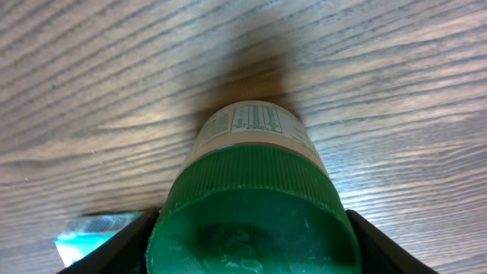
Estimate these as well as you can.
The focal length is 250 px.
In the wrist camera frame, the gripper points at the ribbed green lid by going up.
